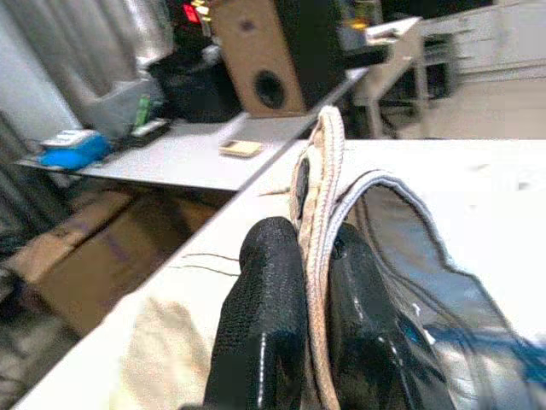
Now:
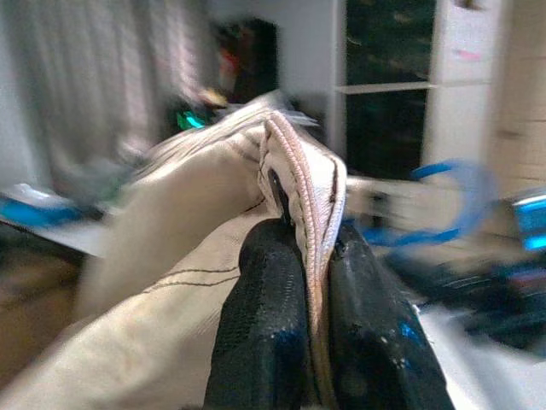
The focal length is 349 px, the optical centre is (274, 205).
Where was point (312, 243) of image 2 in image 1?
moved
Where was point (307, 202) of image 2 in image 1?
moved
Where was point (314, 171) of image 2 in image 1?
moved
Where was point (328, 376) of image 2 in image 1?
on the gripper
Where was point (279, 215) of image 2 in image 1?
on the gripper
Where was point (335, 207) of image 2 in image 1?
on the gripper
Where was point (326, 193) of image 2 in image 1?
moved
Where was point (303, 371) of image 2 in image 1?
on the gripper
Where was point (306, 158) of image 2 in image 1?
moved
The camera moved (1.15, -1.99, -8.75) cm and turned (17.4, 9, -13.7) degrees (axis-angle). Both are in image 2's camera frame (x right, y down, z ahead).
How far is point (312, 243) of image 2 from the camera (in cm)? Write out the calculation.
Match in image 1: it moved, so can't triangulate
Estimated depth ≈ 6.9 cm
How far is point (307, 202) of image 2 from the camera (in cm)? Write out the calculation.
Match in image 1: it moved, so can't triangulate
Estimated depth ≈ 7.2 cm
